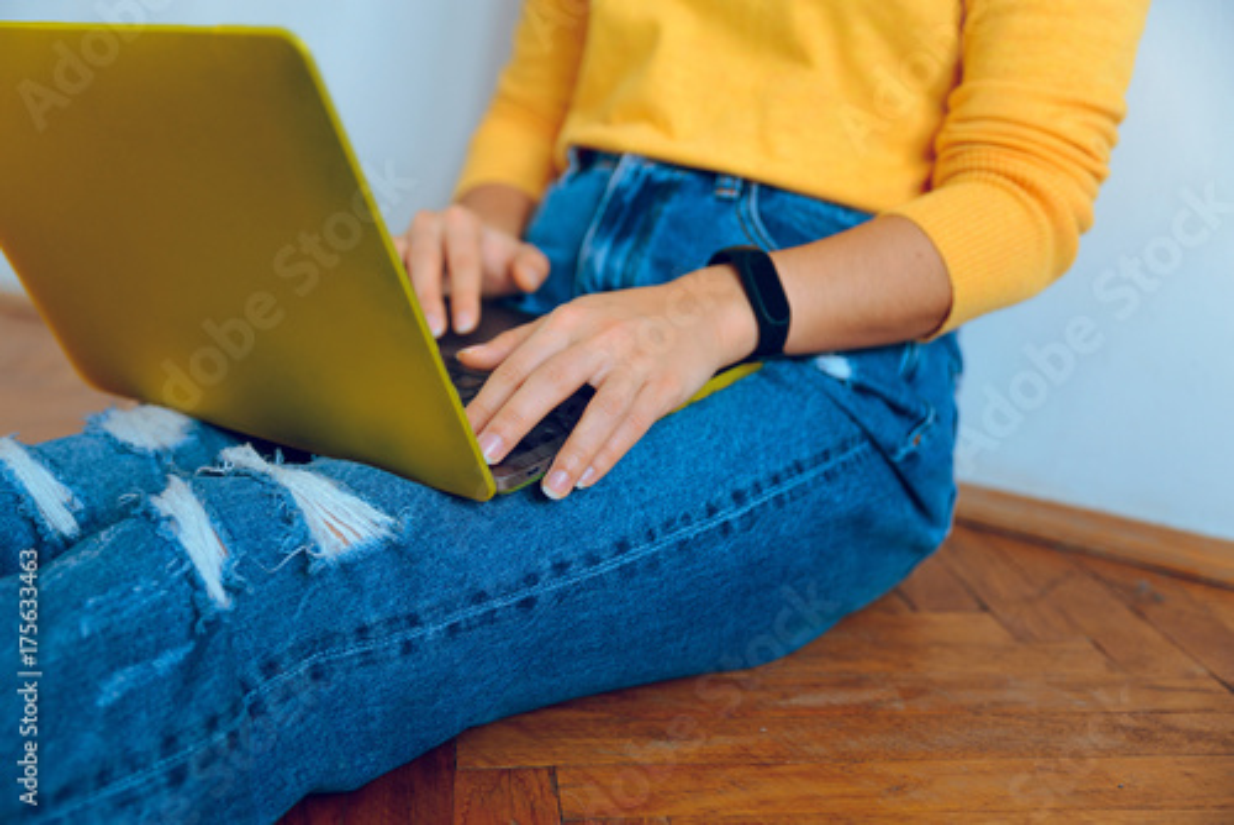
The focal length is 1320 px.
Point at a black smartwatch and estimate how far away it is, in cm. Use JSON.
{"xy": [761, 297], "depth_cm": 71.4}
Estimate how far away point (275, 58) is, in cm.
50.0
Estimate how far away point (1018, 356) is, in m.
1.06
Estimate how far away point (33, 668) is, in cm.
53.9
